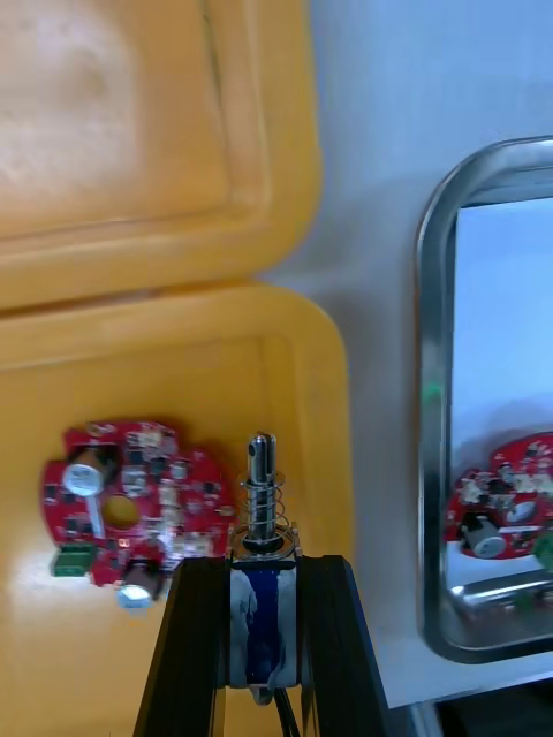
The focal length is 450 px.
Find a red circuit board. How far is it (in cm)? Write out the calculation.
Position in the image: (177, 502)
Endpoints: (43, 513), (227, 482)
Size in the image = sqrt((227 - 43)^2 + (513 - 482)^2) = 187 px
Physical size: about 8.8 cm
Distance from the camera = focal length * physical size / size in the image = 450 * 8.8 / 187 = 21.2 cm
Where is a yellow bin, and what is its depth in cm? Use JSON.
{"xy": [129, 173], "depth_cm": 17.6}
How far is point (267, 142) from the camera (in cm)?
11.9
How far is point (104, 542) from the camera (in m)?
0.214
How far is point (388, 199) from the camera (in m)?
0.192
